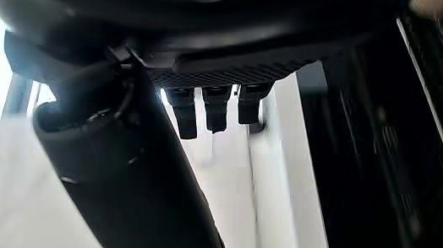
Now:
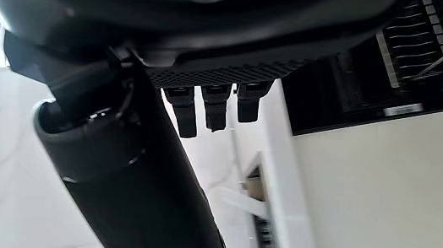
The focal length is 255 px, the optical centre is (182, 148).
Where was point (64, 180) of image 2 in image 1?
on the gripper
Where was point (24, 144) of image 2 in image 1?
[40, 206]
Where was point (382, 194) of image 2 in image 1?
out of view
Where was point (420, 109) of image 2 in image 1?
out of view
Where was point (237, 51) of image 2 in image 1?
on the gripper
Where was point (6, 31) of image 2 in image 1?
on the gripper
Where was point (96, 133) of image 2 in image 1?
on the gripper
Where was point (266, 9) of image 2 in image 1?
on the gripper
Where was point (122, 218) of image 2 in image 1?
on the gripper
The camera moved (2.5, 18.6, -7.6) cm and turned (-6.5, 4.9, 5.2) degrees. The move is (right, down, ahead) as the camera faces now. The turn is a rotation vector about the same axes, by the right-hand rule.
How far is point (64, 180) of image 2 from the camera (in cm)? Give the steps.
In image 1: it moves with the camera, so can't triangulate
Depth by eye ≈ 6.6 cm
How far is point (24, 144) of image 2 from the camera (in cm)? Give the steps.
In image 1: (40, 206)
Lens distortion: small
Without the rotation = (40, 206) rotated by (6.5, -4.9, -5.2) degrees = (18, 192)
Shift in y = 192 − 144 = 48 px
Pixels from centre = 192 − 148 = 44 px
Depth = (focal length × move down − pixels from centre × move ahead) ÷ shift = (255 × 18.6 − 44 × (-7.6)) ÷ 48 = (4743 − (-334.4)) ÷ 48 = 5077.4 ÷ 48 = 105.8 cm
